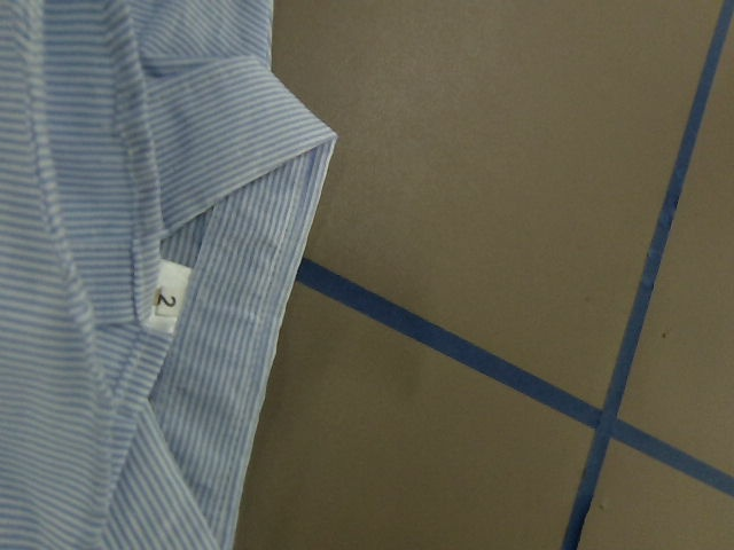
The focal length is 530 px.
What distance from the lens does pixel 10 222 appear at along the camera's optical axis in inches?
6.39

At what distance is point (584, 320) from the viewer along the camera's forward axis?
0.264 m

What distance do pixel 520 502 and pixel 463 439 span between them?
0.140 ft

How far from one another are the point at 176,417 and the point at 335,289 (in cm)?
7.5

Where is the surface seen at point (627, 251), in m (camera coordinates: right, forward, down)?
(0.137, 0.279, -0.011)

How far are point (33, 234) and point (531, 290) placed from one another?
203 mm

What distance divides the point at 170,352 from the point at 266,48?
11.8 centimetres

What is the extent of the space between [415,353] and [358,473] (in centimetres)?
5.4

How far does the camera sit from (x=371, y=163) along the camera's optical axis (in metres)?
0.223

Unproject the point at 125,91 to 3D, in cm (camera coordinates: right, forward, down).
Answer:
(-8.2, 17.8, -6.1)

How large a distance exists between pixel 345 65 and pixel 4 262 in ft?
0.477

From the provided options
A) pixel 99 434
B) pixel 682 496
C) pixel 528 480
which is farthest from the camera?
pixel 682 496

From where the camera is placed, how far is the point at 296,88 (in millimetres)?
213

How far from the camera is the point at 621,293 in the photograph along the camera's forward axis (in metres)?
0.275

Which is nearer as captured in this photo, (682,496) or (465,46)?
(465,46)

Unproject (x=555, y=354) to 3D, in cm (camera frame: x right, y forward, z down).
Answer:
(9.0, 25.6, 3.9)

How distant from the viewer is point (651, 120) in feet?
0.966

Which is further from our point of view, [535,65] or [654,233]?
[654,233]

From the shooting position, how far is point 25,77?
168 mm

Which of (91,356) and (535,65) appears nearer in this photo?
(91,356)

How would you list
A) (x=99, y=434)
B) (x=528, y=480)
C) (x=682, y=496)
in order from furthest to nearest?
(x=682, y=496) > (x=528, y=480) > (x=99, y=434)

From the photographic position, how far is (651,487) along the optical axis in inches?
10.73

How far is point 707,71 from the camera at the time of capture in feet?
1.040
